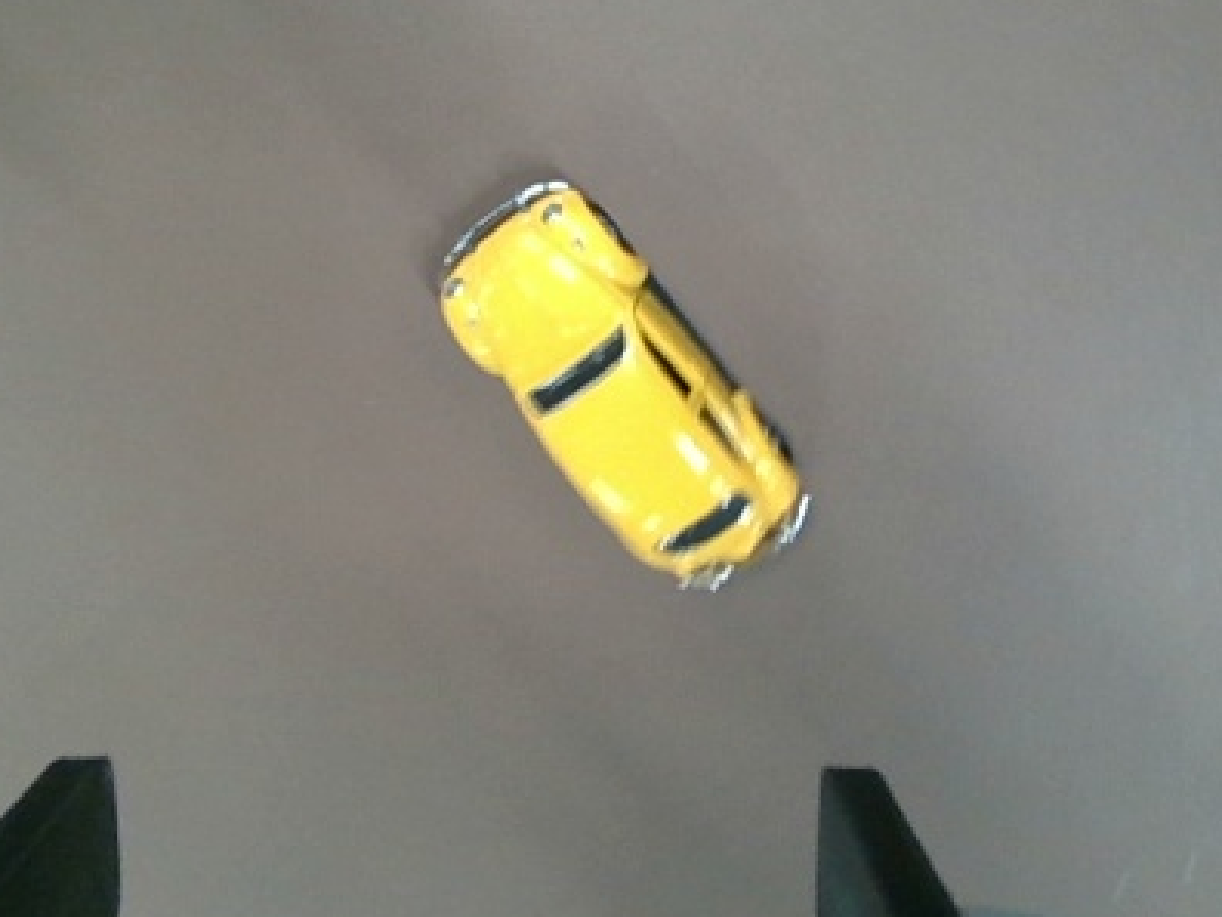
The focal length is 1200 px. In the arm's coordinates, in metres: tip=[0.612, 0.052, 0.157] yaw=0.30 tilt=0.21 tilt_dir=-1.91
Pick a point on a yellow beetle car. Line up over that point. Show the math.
Yellow beetle car: pixel (553, 304)
Where the gripper would land: (571, 459)
Error right in the image: about -0.005 m
Error up in the image: about 0.036 m
Image right, in the arm's axes = (cos(yaw), sin(yaw)) = (cos(0.30), sin(0.30)) = (0.955, 0.296)
Image up, in the arm's axes = (-sin(yaw), cos(yaw)) = (-0.296, 0.955)
Move = error right * image right + error up * image up = -0.005 * (0.955, 0.296) + 0.036 * (-0.296, 0.955) = (-0.015, 0.033) m
Goal = tip + move = (0.612, 0.052) + (-0.015, 0.033) = (0.597, 0.085) m
Distance to move = sqrt((-0.015)^2 + 0.033^2) = 0.036 m
Lined up already (within 0.02 m)? 0.036 >= 0.02, so no
